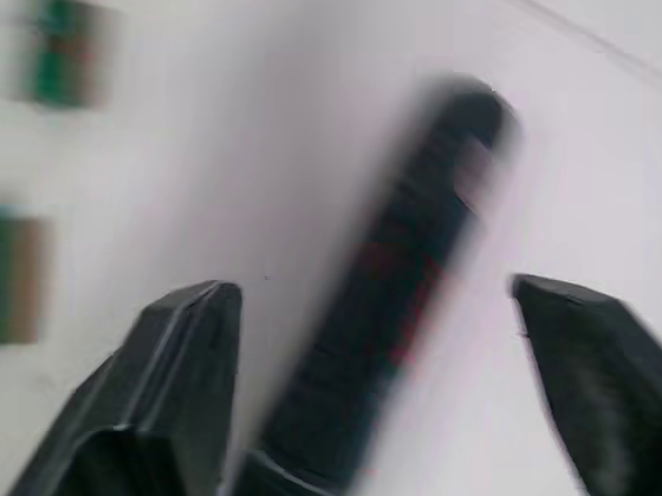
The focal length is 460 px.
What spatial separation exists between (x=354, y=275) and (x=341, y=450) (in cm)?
5.3

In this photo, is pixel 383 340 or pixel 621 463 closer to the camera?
pixel 621 463

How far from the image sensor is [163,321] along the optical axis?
0.070m

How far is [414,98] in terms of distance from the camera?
0.165 meters

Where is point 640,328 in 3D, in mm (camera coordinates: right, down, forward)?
(47, 12, 69)

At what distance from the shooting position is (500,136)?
162mm

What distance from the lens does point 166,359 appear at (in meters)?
0.064

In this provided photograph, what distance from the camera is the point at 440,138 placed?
159 mm

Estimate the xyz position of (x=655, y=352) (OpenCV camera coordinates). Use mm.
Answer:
(46, 15, 64)

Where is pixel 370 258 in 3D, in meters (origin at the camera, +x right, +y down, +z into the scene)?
(0.013, 0.003, 0.151)

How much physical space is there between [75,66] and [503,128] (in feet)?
0.483

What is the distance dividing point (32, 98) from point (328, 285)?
11.5 cm

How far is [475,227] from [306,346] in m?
0.070

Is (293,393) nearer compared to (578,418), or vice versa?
(578,418)

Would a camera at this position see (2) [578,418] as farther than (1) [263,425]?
No

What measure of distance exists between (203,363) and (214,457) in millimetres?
15

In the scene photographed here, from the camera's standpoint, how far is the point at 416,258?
150 mm

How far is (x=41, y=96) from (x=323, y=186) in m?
0.098

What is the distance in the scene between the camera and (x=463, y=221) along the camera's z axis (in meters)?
0.155

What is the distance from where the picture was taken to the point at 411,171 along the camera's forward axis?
15.8 cm

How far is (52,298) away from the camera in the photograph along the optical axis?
148 millimetres
